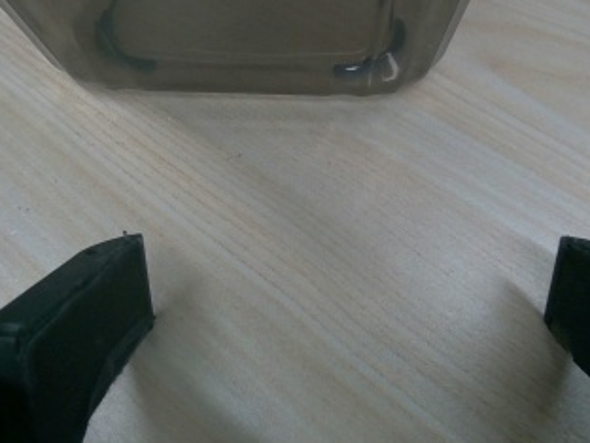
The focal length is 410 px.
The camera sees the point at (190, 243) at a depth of 109 mm.
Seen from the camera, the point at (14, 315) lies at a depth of 56 mm.
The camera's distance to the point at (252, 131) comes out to 125 mm.
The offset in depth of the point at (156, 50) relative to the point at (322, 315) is 42 mm.
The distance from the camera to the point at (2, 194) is 118 mm.
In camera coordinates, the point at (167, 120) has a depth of 128 mm.
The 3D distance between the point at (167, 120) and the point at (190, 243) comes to 43 mm.
